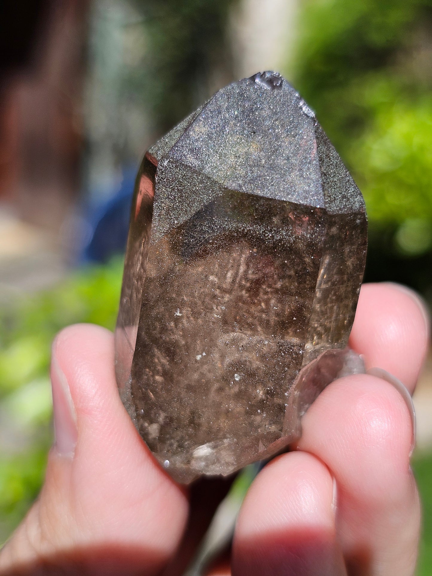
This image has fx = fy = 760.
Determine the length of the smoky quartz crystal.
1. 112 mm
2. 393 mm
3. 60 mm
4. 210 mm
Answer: 3
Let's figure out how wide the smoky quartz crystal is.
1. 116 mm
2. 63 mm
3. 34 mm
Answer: 3
